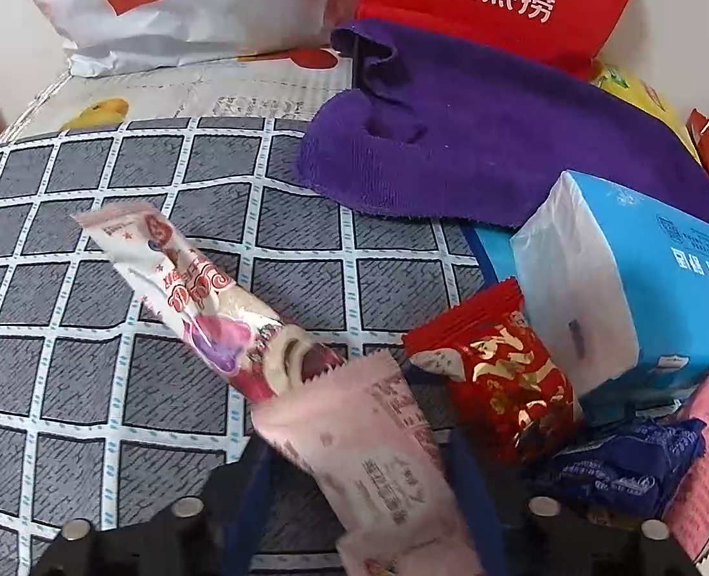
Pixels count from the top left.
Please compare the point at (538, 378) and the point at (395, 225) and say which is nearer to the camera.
The point at (538, 378) is closer.

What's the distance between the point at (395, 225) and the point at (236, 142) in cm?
9.4 cm

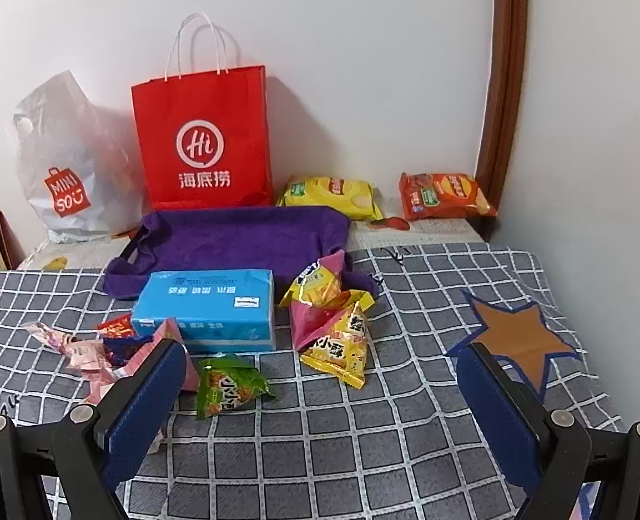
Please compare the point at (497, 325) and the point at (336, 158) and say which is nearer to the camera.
The point at (497, 325) is closer.

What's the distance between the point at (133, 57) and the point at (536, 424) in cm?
72.7 cm

